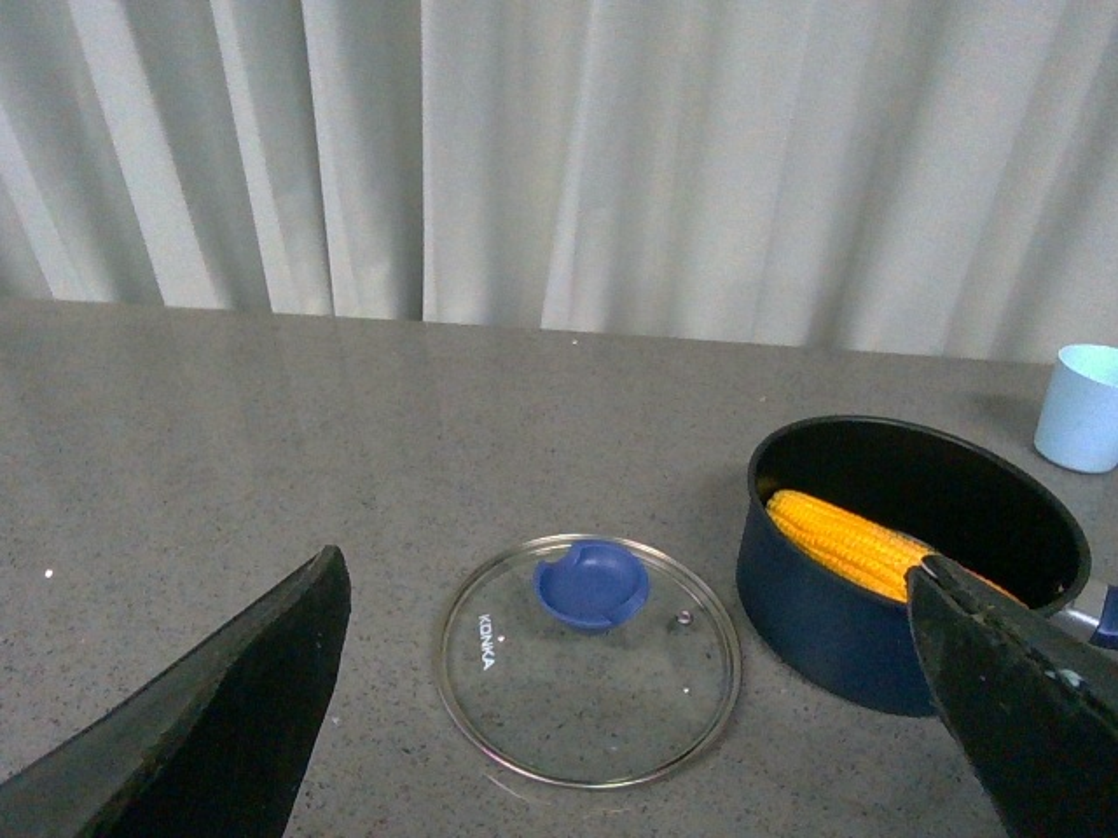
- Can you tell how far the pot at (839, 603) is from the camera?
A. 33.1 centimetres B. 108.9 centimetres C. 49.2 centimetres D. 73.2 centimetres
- A
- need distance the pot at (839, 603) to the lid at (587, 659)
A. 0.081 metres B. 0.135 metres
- B
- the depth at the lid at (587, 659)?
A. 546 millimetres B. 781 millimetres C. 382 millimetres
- C
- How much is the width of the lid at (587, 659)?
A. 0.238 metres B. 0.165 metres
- B
